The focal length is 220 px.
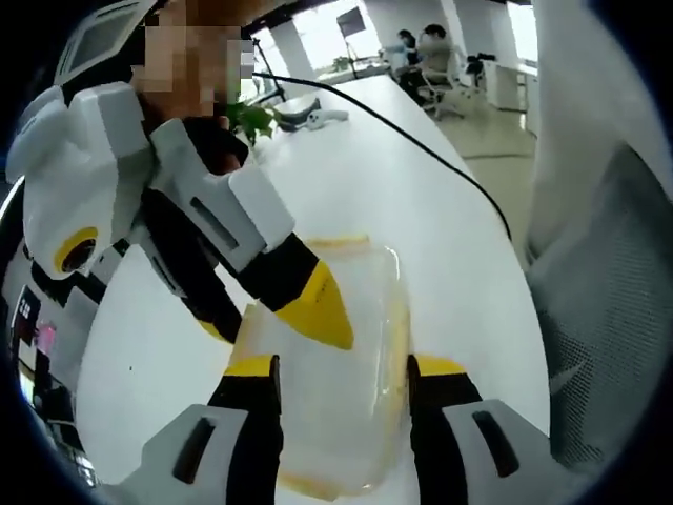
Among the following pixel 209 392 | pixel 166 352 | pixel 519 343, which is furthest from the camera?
pixel 166 352

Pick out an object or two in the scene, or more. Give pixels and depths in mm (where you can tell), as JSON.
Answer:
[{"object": "long white table", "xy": [421, 200], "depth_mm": 287}, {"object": "clear rectangular plastic food container", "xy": [334, 358]}, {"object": "thin black cable", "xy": [442, 160]}, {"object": "small green leafy plant", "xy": [255, 119], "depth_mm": 476}]

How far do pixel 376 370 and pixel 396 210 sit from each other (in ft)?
0.655

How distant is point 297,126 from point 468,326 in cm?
75.4

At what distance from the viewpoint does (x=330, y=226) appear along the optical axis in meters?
0.302

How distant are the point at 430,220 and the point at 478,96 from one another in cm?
429.0

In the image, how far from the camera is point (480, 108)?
2372mm

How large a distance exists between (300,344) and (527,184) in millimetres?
1987

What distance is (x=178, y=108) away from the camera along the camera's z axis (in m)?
0.060

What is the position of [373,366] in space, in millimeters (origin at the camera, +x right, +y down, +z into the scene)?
(27, 98, 173)

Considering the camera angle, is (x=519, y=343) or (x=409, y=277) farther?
(x=409, y=277)

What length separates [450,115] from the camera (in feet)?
7.754

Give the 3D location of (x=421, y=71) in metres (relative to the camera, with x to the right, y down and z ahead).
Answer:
(1.090, -2.505, 2.160)

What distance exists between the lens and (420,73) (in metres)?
2.174

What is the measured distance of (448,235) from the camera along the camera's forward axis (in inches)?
9.40

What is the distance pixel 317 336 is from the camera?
99mm

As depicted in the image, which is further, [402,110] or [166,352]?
[402,110]

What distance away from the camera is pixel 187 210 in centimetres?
7.2
